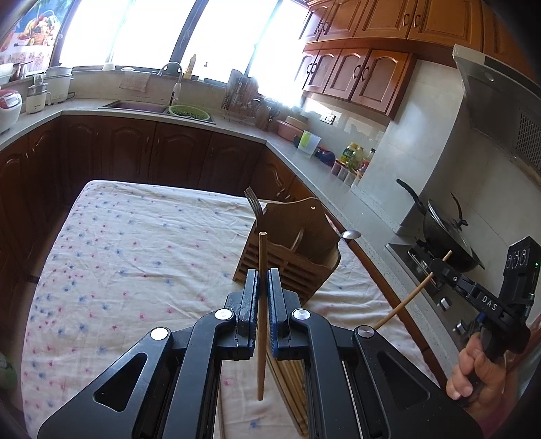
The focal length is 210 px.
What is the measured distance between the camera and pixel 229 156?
131.5 cm

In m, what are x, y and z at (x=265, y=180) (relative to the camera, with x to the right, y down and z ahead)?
(0.032, -0.258, 1.277)

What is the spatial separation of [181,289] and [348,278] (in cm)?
40.8

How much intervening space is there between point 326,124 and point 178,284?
173.3 centimetres

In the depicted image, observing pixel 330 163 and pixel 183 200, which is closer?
pixel 183 200

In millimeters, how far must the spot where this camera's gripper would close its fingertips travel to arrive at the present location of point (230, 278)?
262

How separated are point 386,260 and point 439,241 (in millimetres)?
243

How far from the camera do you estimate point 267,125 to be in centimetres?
162.8

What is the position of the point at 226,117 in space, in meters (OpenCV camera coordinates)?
(-0.270, -0.838, 1.519)

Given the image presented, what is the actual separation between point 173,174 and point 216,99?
76.7 centimetres

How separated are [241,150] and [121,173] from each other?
0.819 metres

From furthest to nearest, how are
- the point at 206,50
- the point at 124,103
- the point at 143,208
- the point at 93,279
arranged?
the point at 206,50, the point at 124,103, the point at 143,208, the point at 93,279

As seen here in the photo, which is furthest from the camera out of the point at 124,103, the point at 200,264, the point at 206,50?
the point at 206,50

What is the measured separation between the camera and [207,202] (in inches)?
21.29

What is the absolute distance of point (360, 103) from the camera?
0.930 m

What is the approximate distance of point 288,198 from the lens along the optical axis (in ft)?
3.377

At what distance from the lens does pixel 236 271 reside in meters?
0.363

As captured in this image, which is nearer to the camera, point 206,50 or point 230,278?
point 230,278

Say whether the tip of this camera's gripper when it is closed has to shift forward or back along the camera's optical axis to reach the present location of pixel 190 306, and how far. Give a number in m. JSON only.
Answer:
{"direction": "forward", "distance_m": 0.166}

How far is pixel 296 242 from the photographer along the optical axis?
312 mm

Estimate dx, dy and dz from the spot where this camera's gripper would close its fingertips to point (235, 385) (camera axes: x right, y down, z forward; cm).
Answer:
(-3.3, 18.6, 8.6)

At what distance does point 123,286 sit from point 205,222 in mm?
251

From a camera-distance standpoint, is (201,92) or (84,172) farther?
(201,92)

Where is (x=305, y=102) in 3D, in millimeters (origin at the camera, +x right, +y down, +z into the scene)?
(466, -1242, 1886)

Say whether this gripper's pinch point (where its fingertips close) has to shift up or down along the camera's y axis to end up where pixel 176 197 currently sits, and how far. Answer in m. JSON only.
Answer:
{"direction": "up", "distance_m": 0.099}

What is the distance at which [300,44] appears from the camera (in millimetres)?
1442

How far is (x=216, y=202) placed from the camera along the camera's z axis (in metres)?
0.559
